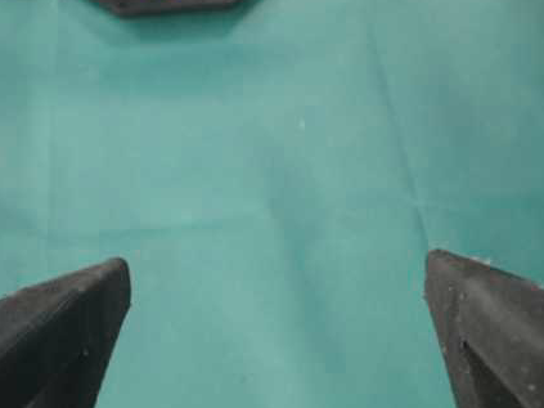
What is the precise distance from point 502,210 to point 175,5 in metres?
0.271

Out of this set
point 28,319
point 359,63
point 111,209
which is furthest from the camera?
point 359,63

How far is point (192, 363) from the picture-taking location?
0.469 m

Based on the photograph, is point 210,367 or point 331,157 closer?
point 210,367

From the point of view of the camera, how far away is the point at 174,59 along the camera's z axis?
599 millimetres

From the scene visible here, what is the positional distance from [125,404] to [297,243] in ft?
0.468

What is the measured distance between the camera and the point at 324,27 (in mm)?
619

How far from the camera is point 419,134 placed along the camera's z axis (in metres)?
0.567

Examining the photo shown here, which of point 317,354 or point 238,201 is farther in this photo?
point 238,201

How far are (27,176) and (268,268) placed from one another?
0.167 metres

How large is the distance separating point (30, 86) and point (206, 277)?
7.67 inches

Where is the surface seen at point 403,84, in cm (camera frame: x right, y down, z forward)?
(9.2, -8.4, 59.1)

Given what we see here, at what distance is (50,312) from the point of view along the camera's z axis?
0.120 m

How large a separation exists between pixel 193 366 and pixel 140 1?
0.912ft

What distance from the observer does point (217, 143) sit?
21.98 inches

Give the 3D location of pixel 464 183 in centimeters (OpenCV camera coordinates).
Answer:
(12.6, -1.3, 54.5)

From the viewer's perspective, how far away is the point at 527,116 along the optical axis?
22.74 inches

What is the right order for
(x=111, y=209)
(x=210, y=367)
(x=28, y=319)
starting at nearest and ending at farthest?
(x=28, y=319)
(x=210, y=367)
(x=111, y=209)

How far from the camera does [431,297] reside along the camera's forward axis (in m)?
0.150

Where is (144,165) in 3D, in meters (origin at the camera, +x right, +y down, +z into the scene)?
(-0.083, -0.025, 0.546)

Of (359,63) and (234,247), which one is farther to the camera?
(359,63)

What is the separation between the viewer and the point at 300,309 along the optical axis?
1.612 feet

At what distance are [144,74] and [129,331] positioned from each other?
0.651 ft
